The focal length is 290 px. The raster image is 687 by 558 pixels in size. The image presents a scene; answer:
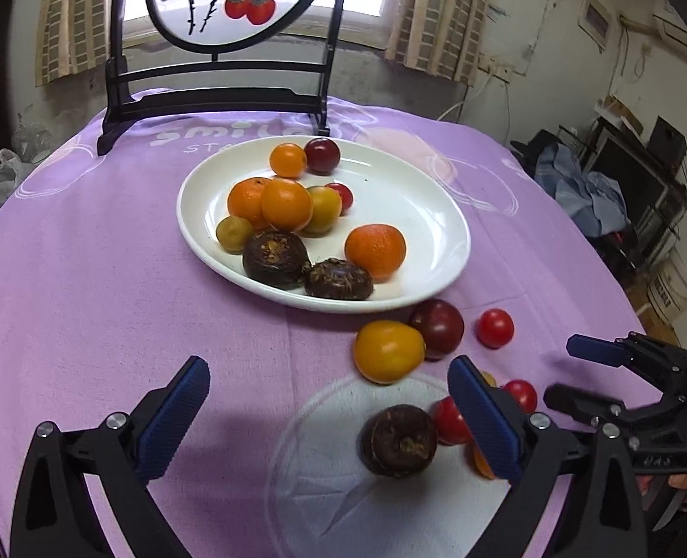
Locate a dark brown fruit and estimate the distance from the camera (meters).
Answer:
(399, 440), 0.134 meters

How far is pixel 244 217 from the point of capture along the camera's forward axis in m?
0.209

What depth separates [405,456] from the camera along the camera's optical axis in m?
0.128

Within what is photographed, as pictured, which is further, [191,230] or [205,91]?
[205,91]

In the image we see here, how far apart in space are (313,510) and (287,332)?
0.362ft

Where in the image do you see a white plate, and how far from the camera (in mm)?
(433, 212), 290 mm

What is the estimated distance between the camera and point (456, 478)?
13.8 centimetres

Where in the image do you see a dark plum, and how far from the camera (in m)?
(438, 329), 0.175 m

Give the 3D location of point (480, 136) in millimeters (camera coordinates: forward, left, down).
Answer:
(563, -317, -323)

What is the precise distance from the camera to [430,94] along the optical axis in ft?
3.163

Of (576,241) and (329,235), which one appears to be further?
(576,241)

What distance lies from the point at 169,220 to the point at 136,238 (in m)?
0.036

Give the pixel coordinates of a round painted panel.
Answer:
[232,6]

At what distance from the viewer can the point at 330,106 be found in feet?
1.644

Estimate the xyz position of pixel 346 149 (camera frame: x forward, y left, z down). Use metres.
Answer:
(0.333, -0.005, -0.157)

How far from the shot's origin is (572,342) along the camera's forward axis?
0.586 feet

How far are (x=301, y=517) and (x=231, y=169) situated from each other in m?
0.300

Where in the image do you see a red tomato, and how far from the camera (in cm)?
(495, 329), 19.8 cm

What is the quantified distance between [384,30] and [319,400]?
114.3 centimetres

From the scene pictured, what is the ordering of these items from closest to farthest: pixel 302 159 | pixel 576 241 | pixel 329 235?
pixel 329 235 → pixel 302 159 → pixel 576 241

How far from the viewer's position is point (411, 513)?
121 mm

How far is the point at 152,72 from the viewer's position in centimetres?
29.2
